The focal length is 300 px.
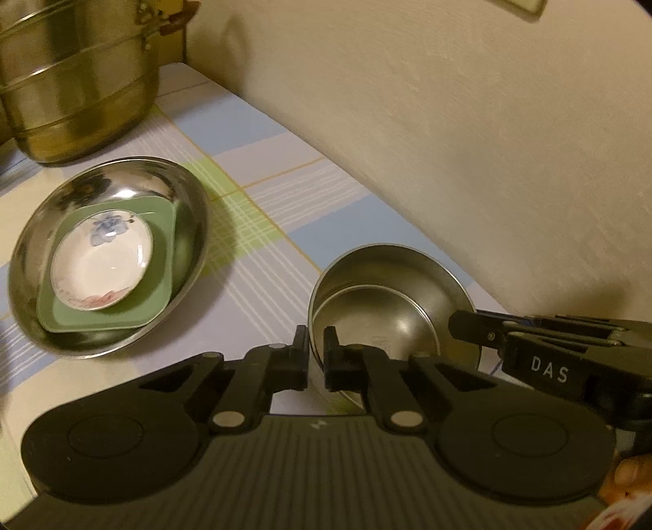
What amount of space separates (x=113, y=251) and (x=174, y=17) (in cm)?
31.4

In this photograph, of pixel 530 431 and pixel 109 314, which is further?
pixel 109 314

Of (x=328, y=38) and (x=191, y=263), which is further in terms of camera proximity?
(x=328, y=38)

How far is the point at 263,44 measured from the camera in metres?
0.353

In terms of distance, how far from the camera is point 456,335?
0.607 ft

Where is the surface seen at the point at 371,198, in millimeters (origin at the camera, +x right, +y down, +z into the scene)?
(60, -68, 338)

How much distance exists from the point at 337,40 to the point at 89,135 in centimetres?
32.8

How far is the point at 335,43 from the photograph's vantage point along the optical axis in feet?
0.900

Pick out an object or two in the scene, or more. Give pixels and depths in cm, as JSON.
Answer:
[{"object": "flowered white saucer", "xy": [102, 261], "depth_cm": 22.7}, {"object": "worktop", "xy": [261, 228], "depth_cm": 28.8}, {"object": "steel bowl", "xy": [390, 294], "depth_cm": 22.2}, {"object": "green square plate", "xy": [163, 268], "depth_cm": 22.9}]

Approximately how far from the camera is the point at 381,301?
0.223 m

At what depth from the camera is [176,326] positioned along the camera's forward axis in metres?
0.218

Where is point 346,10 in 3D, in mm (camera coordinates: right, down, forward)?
(29, -261, 239)

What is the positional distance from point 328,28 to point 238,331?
0.325 meters

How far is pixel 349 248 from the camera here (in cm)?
29.2

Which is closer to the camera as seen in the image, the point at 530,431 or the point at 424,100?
the point at 530,431

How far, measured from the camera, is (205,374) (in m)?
0.077

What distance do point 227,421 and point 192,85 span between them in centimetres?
56.6

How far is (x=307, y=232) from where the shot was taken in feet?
0.967
